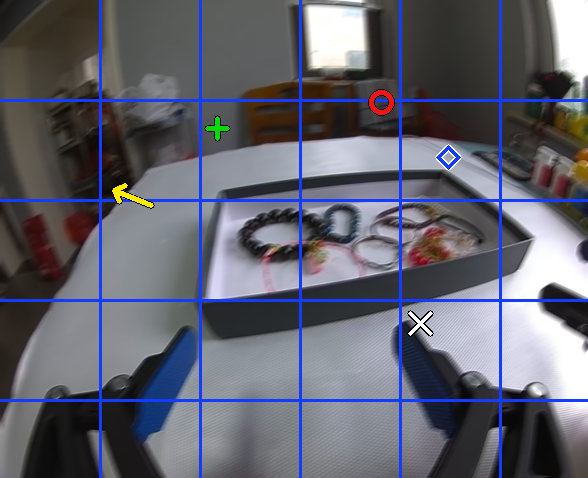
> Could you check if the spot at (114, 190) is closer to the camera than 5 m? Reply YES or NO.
YES
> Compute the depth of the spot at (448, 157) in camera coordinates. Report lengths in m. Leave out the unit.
0.493
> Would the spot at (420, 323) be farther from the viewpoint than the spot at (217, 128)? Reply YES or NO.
NO
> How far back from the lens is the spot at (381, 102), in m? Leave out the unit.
1.064
